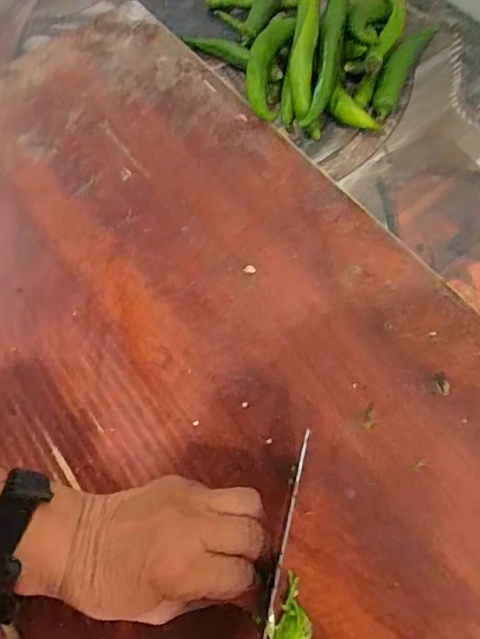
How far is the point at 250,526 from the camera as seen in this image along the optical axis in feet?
0.92

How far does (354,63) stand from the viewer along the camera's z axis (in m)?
0.51

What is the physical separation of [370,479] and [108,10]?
1.994ft

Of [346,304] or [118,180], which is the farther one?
[118,180]

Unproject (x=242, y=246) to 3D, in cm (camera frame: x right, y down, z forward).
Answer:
(0.2, -6.6, 43.7)

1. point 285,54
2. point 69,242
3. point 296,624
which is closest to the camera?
point 296,624

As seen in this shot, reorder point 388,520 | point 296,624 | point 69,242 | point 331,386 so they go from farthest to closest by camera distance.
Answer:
point 69,242 → point 331,386 → point 388,520 → point 296,624

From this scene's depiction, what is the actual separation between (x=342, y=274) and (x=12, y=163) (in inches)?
13.58

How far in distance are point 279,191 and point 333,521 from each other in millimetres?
294

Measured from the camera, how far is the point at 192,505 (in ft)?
0.91

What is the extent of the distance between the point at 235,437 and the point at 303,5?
44.5cm

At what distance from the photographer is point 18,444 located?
1.190 feet

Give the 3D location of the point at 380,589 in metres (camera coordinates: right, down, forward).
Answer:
(0.090, 0.174, 0.312)

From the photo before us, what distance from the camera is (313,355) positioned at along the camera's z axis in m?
0.38

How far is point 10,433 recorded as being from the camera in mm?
366

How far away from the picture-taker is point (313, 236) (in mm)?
435

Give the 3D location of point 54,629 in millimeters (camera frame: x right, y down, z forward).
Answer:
(-116, 194, 304)

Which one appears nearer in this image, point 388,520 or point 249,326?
point 388,520

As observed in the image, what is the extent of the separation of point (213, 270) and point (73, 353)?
13.5 cm

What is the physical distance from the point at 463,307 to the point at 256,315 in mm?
172

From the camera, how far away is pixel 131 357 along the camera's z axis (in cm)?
38.9

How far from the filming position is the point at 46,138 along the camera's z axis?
1.633 feet

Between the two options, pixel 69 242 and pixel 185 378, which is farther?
pixel 69 242
